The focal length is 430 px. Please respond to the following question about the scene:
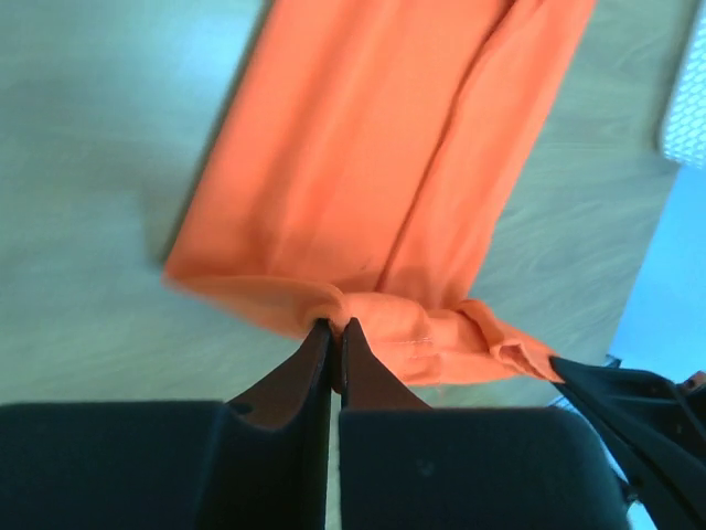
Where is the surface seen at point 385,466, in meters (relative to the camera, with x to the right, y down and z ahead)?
(0.002, 0.014, 0.031)

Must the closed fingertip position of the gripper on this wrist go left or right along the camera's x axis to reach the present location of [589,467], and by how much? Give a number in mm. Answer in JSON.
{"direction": "right", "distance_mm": 23}

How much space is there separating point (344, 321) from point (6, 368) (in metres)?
0.15

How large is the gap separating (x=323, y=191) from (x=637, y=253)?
663 mm

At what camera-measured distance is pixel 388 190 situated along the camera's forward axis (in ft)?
0.88

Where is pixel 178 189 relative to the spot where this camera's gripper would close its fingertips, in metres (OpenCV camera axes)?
(-0.077, -0.054, 0.050)

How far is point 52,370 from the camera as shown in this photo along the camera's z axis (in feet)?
0.63

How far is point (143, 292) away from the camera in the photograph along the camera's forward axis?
207 millimetres

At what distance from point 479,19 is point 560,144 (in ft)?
0.62

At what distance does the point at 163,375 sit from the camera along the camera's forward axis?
0.757 ft

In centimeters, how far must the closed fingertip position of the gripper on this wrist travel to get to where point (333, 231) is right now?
11.1

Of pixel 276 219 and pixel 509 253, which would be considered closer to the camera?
pixel 276 219

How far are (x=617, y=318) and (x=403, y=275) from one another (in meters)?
0.65

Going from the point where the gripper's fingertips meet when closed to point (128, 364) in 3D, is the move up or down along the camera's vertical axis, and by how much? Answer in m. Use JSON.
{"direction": "down", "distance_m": 0.031}

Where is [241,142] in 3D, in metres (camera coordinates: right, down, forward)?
(-0.054, -0.060, 0.203)

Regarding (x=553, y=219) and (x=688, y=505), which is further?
(x=553, y=219)

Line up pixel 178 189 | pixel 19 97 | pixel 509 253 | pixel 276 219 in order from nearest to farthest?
pixel 19 97 → pixel 178 189 → pixel 276 219 → pixel 509 253

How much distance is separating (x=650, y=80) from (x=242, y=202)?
0.51m

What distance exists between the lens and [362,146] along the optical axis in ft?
0.81

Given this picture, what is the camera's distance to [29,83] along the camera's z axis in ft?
0.50

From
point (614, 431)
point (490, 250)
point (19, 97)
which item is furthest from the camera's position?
point (490, 250)

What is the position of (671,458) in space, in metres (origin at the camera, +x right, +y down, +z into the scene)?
(0.180, 0.107, 0.244)

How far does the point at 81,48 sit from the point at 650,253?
0.81 meters

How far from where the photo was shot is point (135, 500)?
0.03 meters

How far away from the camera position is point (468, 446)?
0.03 meters

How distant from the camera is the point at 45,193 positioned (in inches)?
6.58

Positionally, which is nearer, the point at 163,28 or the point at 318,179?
the point at 163,28
